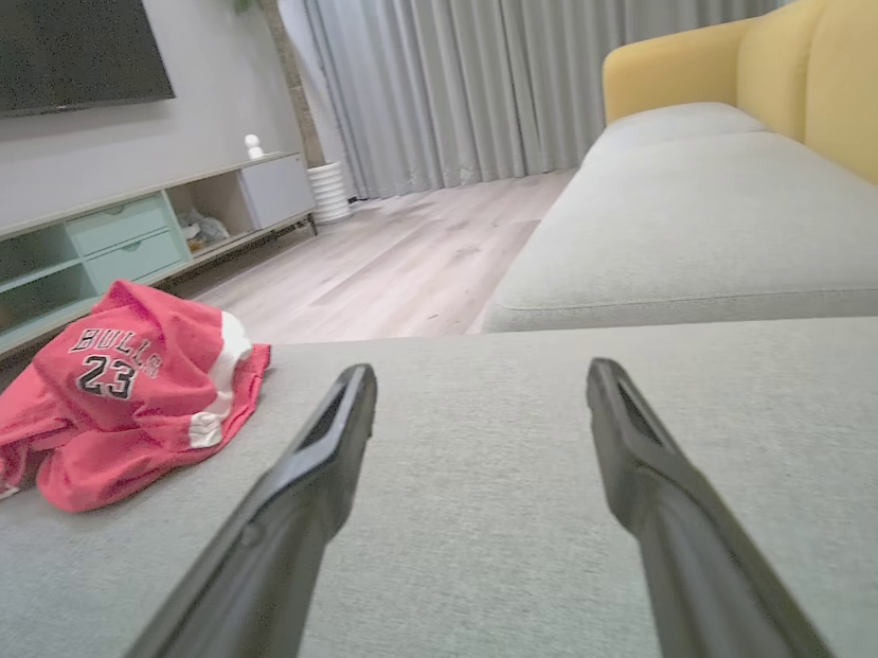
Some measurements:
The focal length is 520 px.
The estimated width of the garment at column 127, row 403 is 12.3 cm.
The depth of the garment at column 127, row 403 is 35.9 cm.
